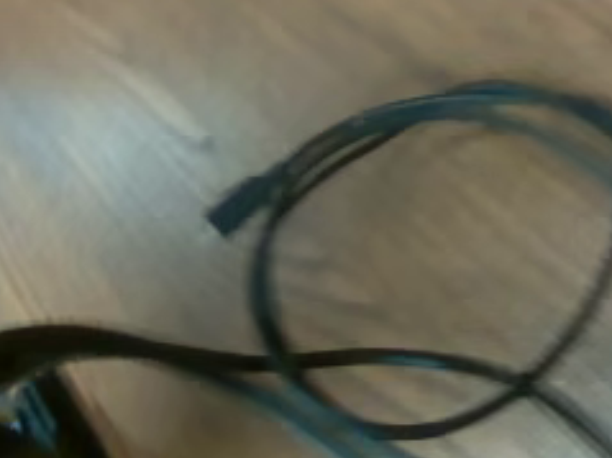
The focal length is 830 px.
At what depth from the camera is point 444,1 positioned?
31.0 cm

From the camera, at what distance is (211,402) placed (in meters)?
0.412

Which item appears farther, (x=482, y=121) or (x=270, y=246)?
(x=270, y=246)

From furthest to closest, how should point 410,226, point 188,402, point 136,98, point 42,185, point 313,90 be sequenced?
point 42,185 → point 136,98 → point 188,402 → point 313,90 → point 410,226

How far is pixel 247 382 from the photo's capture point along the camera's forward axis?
39.2 centimetres

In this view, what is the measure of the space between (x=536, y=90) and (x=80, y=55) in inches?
12.06

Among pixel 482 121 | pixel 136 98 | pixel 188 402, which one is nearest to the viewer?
pixel 482 121

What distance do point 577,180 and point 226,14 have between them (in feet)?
0.651

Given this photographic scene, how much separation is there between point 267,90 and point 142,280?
13.8 cm

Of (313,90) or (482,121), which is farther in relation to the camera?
(313,90)

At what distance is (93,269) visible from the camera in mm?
489

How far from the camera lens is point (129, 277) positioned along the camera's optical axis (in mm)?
462

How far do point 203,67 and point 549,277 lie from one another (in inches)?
8.23

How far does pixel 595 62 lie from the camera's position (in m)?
0.269

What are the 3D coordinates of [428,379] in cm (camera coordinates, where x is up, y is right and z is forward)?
(-5.8, 4.7, 31.7)

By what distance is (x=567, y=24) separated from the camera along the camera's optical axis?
0.907ft

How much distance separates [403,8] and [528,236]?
0.102 meters

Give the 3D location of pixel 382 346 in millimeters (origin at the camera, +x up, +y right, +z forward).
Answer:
(-47, 30, 332)

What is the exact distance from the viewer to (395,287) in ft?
1.075

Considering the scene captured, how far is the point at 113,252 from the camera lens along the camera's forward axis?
472mm

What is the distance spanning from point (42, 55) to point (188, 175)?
0.177m

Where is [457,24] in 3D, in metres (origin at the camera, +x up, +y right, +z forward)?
(0.074, 0.055, 0.307)

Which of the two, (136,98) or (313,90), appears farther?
(136,98)
